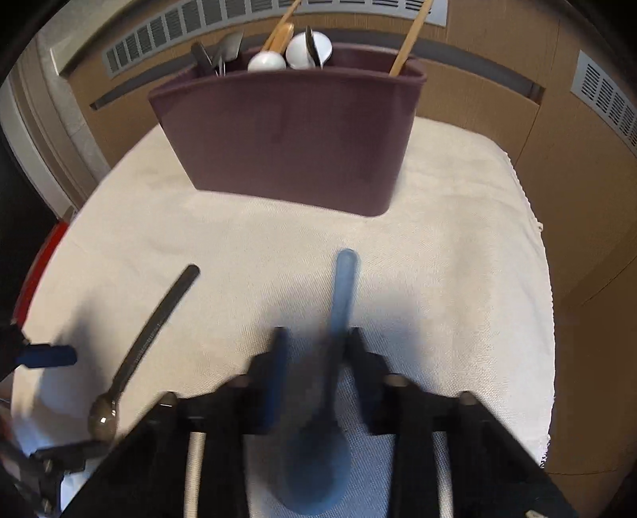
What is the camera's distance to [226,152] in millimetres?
148

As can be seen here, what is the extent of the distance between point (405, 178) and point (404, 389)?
17.6 centimetres

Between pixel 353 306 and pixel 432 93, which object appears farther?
pixel 432 93

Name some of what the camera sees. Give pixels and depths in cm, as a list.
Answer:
- blue spoon [342, 287]: 14.1 cm

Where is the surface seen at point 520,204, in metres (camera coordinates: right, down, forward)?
(0.190, -0.062, 0.165)

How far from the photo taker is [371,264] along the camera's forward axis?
15.0cm

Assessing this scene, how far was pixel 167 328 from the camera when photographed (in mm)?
134

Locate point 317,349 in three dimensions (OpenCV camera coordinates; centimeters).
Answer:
(0.0, 4.2, 12.5)

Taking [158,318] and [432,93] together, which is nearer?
[158,318]

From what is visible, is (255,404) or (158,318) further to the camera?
(158,318)

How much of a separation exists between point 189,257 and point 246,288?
55 mm

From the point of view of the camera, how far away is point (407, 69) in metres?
0.097

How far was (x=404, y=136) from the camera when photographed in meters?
0.114

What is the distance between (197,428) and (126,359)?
0.108m

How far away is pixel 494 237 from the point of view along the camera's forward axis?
0.490ft

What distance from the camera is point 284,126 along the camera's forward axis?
120mm

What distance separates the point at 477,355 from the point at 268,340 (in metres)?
0.120

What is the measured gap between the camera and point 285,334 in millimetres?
126
